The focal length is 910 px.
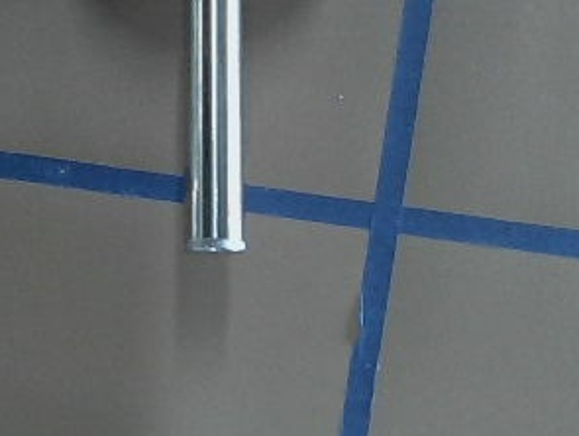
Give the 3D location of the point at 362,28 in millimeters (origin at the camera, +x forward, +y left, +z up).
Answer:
(332, -26, 68)

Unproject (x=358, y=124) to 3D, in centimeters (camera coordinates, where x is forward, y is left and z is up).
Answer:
(33.3, -2.4, 3.4)

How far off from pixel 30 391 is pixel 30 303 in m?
0.033

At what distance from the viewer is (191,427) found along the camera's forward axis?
1.085 ft

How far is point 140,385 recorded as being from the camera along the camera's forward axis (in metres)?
0.329

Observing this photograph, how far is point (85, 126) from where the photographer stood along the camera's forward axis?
12.84 inches

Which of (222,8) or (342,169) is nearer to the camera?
(222,8)

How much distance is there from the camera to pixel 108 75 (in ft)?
1.071

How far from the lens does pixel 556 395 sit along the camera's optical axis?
340mm

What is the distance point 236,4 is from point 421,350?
0.460 ft

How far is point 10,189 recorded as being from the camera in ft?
1.065

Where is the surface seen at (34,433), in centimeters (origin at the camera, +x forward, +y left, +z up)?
(32.6, 9.4, -8.0)

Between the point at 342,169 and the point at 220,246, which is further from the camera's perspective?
the point at 342,169

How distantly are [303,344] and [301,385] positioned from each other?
0.049ft

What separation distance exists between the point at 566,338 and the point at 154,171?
0.158 metres

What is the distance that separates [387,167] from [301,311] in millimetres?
60

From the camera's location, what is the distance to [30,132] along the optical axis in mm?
325

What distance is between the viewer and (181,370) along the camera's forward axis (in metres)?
0.330

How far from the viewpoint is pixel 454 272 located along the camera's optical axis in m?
0.337

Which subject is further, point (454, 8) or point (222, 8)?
point (454, 8)

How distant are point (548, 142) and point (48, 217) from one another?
0.181 m
